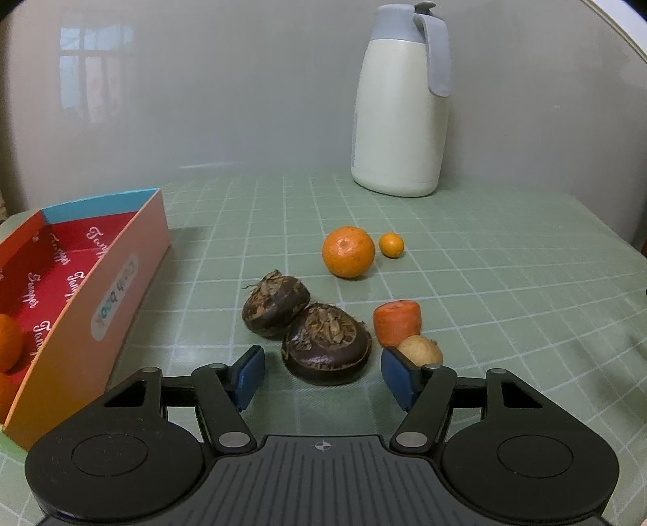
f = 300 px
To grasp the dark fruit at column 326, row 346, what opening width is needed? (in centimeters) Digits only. 4.4
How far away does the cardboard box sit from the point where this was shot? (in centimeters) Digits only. 22.9
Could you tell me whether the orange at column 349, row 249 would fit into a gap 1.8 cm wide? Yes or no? no
